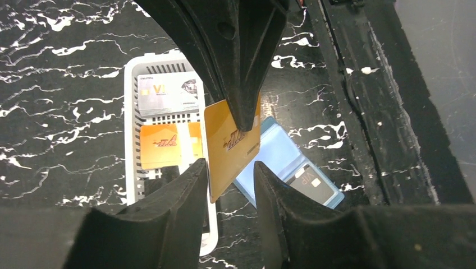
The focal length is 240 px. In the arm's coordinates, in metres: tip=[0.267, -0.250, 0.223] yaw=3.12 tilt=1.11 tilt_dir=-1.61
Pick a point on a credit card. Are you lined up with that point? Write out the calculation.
Credit card: at (232, 145)
Spot straight below the gripper: (229, 167)
Error right in the image ≈ 0.003 m
Error up in the image ≈ 0.015 m
Image right, in the arm's axes = (cos(yaw), sin(yaw)) = (cos(3.12), sin(3.12)) = (-1.000, 0.022)
Image up, in the arm's axes = (-sin(yaw), cos(yaw)) = (-0.022, -1.000)
Move = error right * image right + error up * image up = 0.003 * (-1.000, 0.022) + 0.015 * (-0.022, -1.000) = (-0.003, -0.015) m
New position = tip + move = (0.267, -0.250) + (-0.003, -0.015) = (0.264, -0.265) m
Length of the move = sqrt((-0.003)^2 + (-0.015)^2) = 0.015 m
Lined up (within 0.02 m)? 0.015 < 0.02, so yes
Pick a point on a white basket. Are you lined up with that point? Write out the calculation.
White basket: at (151, 64)
Spot straight below the gripper: (229, 167)
Error right in the image ≈ -0.110 m
Error up in the image ≈ 0.167 m
Image right, in the arm's axes = (cos(yaw), sin(yaw)) = (cos(3.12), sin(3.12)) = (-1.000, 0.022)
Image up, in the arm's axes = (-sin(yaw), cos(yaw)) = (-0.022, -1.000)
Move = error right * image right + error up * image up = -0.110 * (-1.000, 0.022) + 0.167 * (-0.022, -1.000) = (0.106, -0.169) m
New position = tip + move = (0.267, -0.250) + (0.106, -0.169) = (0.373, -0.419) m
Length of the move = sqrt(0.106^2 + (-0.169)^2) = 0.199 m
Lined up (within 0.02 m)? 0.199 >= 0.02, so no
